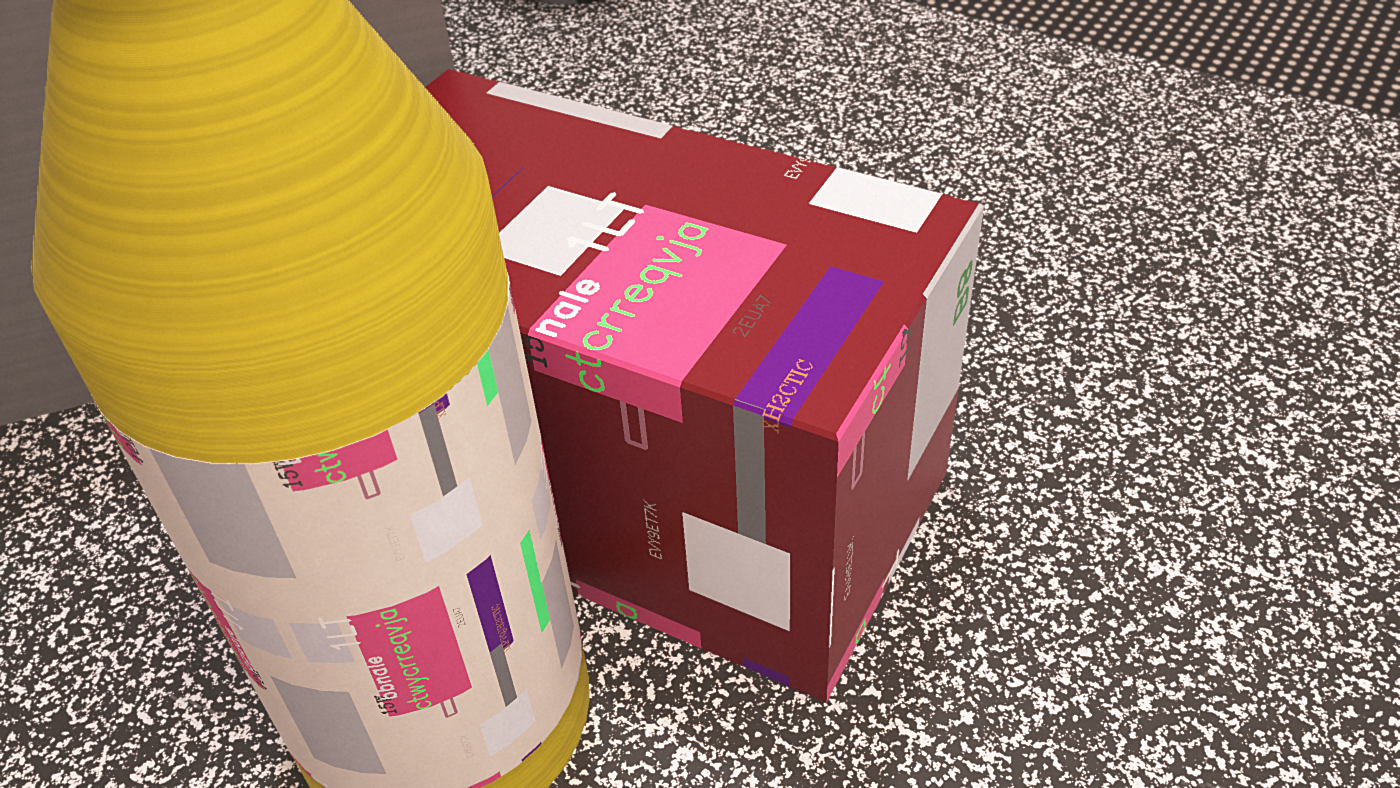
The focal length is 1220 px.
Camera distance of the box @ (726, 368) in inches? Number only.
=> 8.0
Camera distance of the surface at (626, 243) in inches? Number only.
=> 9.1
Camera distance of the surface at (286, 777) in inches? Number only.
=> 9.5
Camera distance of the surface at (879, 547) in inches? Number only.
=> 9.7
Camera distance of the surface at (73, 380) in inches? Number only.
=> 12.4
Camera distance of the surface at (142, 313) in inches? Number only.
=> 5.6
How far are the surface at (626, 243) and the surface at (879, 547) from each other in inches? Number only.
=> 3.1
